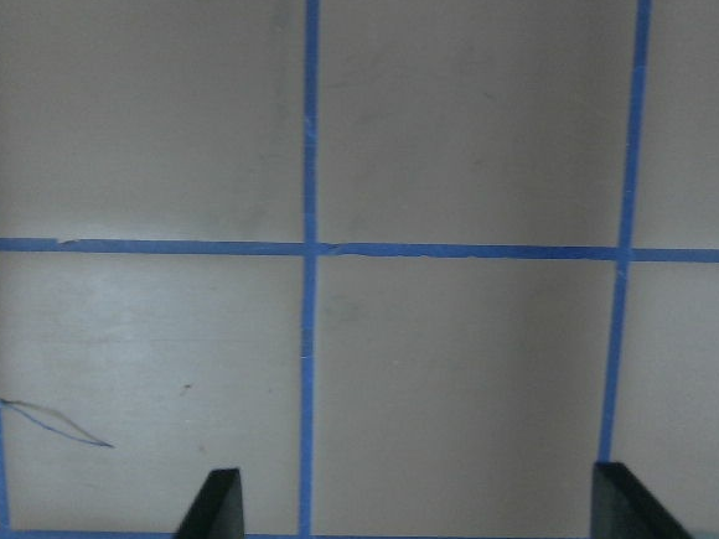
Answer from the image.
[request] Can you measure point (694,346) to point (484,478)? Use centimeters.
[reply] Around 19.5 cm.
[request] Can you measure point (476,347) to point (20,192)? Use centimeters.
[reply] Around 36.4 cm.
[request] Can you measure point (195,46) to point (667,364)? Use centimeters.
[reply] Around 43.1 cm.
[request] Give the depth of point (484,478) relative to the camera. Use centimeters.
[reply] Depth: 46.1 cm.
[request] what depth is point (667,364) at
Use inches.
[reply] About 17.6 in.
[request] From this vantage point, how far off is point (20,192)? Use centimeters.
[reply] The camera is 43.5 cm from point (20,192).
